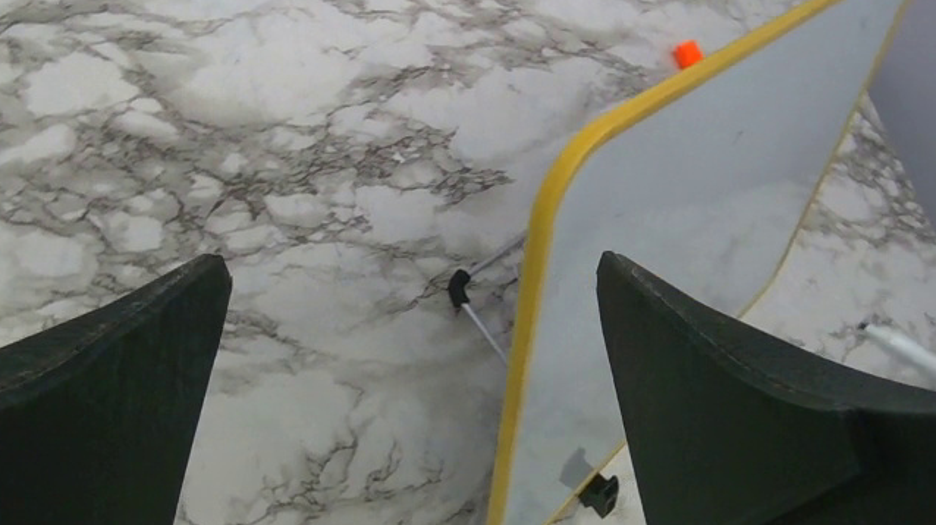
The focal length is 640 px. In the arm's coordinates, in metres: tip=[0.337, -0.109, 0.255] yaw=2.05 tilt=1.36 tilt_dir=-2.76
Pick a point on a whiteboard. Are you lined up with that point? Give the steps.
Whiteboard: pixel (679, 186)
Where the gripper would land, going straight down: (242, 402)
Gap right in the image ≈ 0.126 m
Gap up in the image ≈ 0.062 m
Image right, in the arm's axes = (cos(yaw), sin(yaw)) = (cos(2.05), sin(2.05)) = (-0.461, 0.887)
Image up, in the arm's axes = (-sin(yaw), cos(yaw)) = (-0.887, -0.461)
Move = gap right × image right + gap up × image up = 0.126 × (-0.461, 0.887) + 0.062 × (-0.887, -0.461) = (-0.113, 0.083) m
Target = tip + move = (0.337, -0.109) + (-0.113, 0.083) = (0.224, -0.026) m
Length of the move = √((-0.113)² + 0.083²) = 0.140 m
Lined up (within 0.02 m)? 0.140 ≥ 0.02, so no
